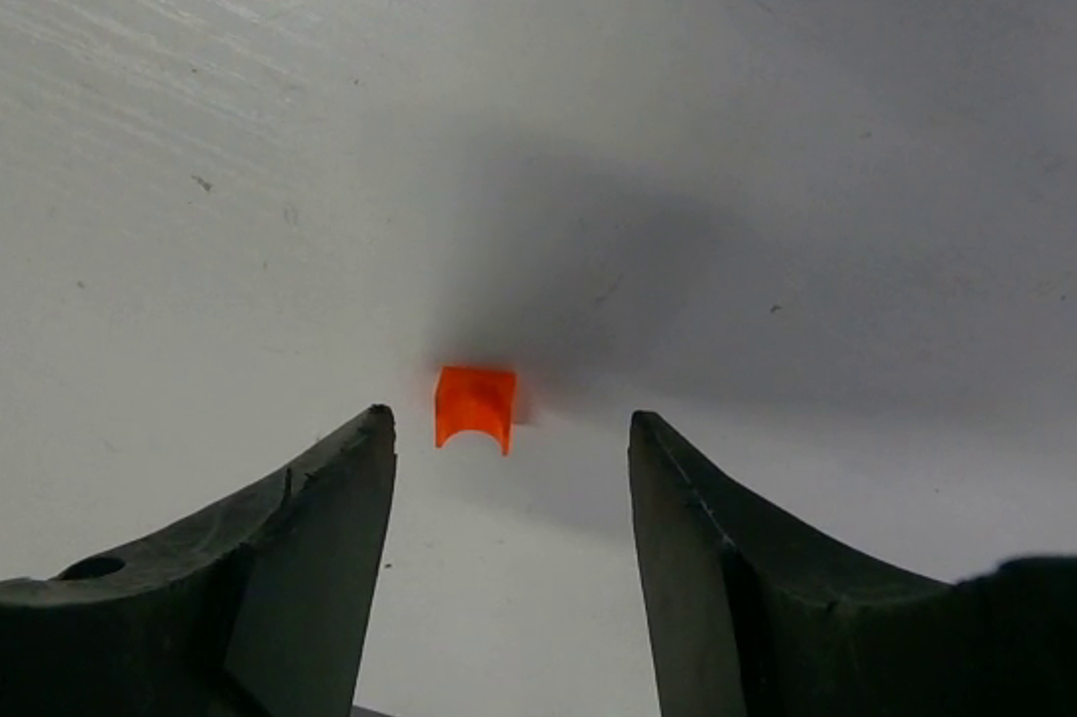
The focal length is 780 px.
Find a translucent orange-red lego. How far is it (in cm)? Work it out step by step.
Pixel: (474, 395)
Endpoints: (437, 406), (511, 413)
Size in the image = √((511 - 437)² + (413 - 406)²) = 74 px
Real size ≈ 1.6 cm
Depth = focal length × real size / size in the image = 780 × 1.6 / 74 = 16.9 cm
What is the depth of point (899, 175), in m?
0.12
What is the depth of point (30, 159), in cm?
13.9
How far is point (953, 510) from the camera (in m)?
0.18
